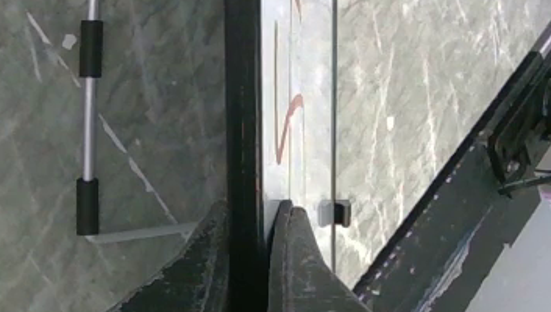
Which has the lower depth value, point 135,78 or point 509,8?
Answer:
point 135,78
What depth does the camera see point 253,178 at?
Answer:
108mm
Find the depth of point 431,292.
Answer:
535mm
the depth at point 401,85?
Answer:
481mm
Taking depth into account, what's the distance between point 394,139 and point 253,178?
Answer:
386mm
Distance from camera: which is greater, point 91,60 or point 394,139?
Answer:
point 394,139
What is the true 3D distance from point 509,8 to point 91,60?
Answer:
390mm
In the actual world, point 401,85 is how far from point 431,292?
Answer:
171mm
